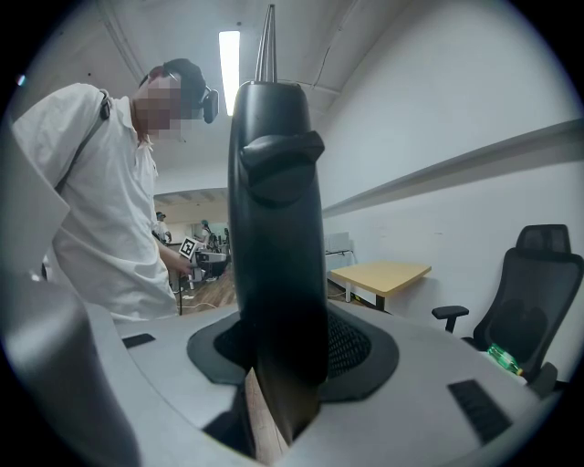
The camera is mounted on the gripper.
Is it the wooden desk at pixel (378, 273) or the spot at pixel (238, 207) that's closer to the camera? The spot at pixel (238, 207)
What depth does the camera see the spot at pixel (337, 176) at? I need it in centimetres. Approximately 197.6 centimetres
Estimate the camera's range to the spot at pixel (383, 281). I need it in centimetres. Approximately 68.1 centimetres
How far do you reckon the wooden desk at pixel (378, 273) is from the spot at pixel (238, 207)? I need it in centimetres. Approximately 103.3 centimetres
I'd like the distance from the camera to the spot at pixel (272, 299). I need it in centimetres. Approximately 6.8 centimetres
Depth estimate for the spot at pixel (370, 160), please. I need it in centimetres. Approximately 129.2 centimetres
